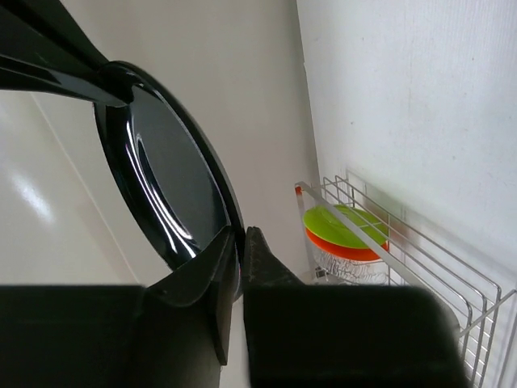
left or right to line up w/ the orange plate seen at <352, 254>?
Right, judging by the image.
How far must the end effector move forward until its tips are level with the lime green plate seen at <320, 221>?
Looks like 24cm.
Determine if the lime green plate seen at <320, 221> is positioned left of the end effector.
No.
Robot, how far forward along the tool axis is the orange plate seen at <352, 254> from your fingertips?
18cm or so.
